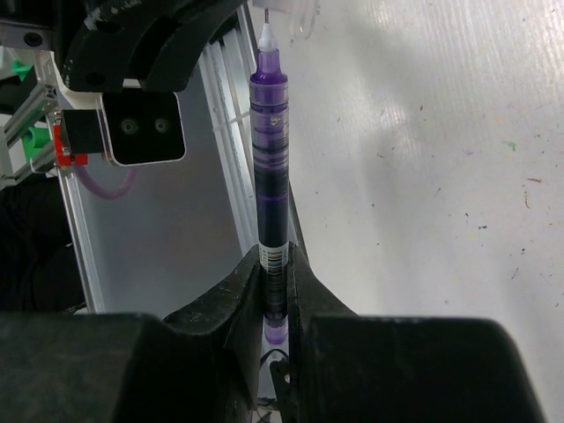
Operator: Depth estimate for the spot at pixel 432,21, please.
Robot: About 292 mm.
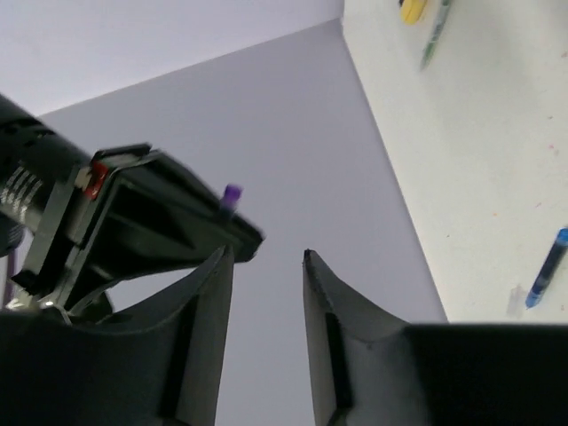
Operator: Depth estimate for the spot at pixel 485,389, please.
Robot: About 30 mm.
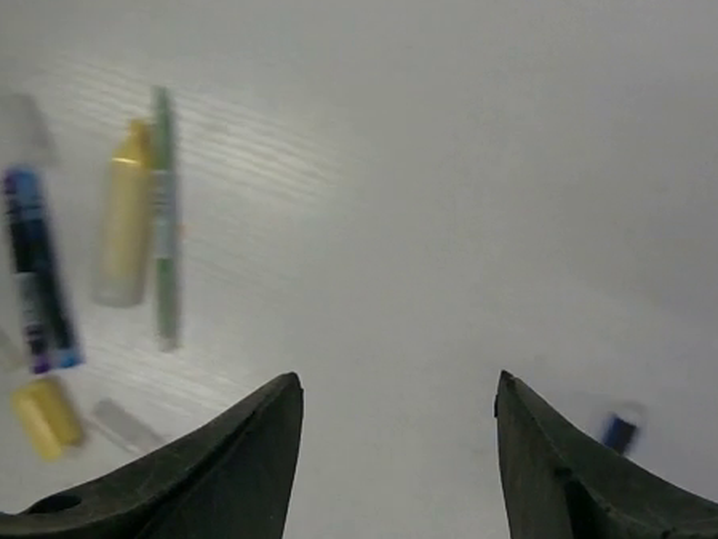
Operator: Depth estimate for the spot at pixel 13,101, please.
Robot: About 370 mm.
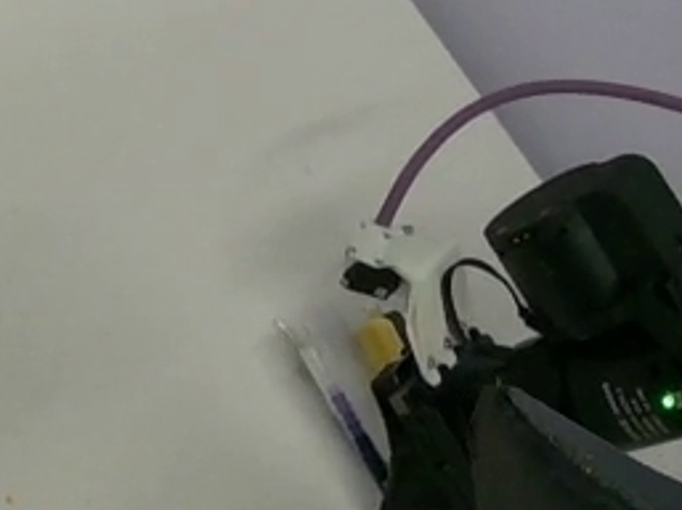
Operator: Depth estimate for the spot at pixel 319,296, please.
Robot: About 644 mm.
